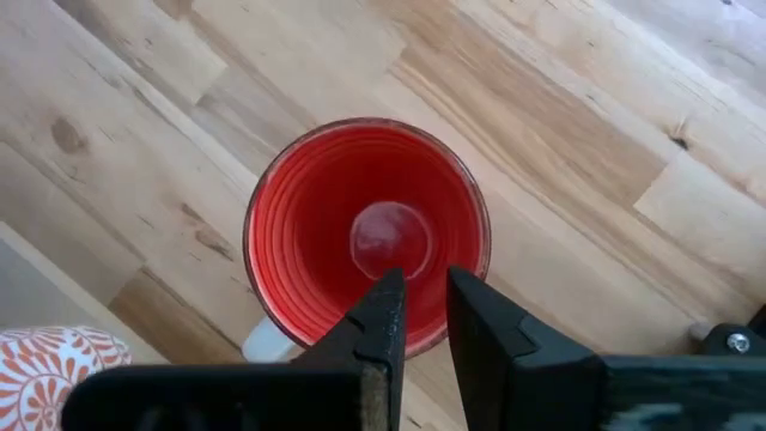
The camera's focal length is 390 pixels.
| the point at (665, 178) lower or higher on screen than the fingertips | higher |
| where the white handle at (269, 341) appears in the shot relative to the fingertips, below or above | below |
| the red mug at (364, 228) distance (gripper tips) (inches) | 3.9 |
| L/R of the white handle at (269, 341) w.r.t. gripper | left |
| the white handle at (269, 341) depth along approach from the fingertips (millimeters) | 31 |
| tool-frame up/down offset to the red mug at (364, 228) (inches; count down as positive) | 0.9 |
